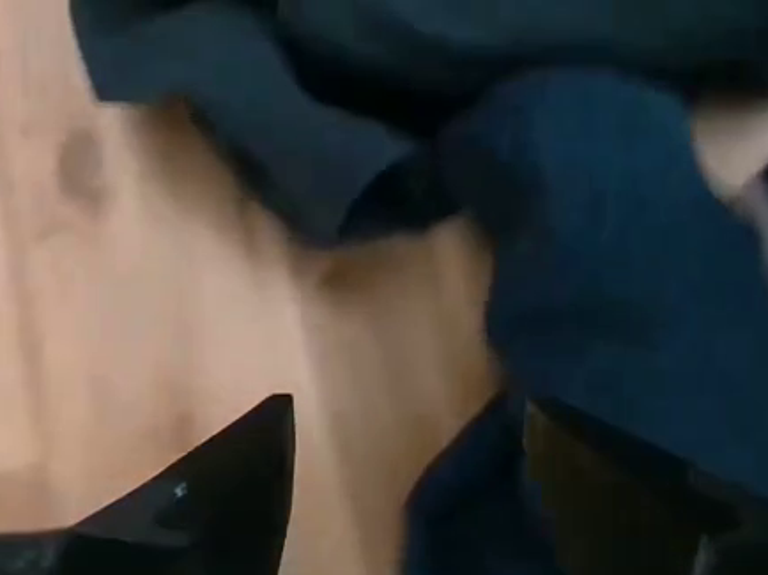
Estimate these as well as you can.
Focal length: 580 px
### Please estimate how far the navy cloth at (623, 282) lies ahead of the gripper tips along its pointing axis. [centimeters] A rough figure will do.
4cm.

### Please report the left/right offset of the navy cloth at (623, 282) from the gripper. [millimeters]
53mm right.

